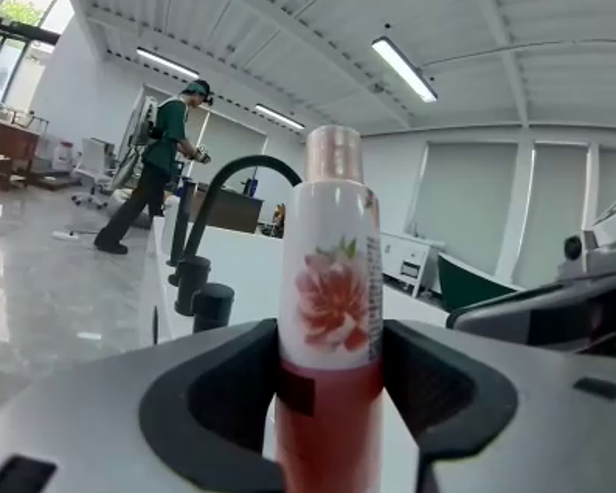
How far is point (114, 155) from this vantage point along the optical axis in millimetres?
4332

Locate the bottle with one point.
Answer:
(332, 323)

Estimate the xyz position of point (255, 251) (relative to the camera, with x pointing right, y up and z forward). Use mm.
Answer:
(-224, -25, 997)

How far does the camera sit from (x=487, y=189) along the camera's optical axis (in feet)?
10.008

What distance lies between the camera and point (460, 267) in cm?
253.4

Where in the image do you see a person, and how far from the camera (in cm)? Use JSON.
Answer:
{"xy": [151, 182], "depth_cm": 193.4}

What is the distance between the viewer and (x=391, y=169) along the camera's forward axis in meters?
4.365

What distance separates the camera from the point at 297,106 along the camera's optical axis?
4.575m

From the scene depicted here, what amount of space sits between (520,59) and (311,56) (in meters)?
2.893

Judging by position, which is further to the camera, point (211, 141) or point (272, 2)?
point (211, 141)

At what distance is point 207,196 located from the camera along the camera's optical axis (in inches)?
16.77

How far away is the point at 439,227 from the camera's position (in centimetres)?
366.5

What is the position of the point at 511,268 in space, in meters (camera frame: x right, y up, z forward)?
(2.896, -0.436, 2.708)

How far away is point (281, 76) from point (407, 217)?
3591 millimetres

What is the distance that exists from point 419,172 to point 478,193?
1.150 m

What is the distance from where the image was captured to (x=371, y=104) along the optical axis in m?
3.806

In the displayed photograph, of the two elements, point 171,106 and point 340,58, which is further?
point 340,58

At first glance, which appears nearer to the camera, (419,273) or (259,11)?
(259,11)

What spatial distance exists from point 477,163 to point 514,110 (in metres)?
1.057
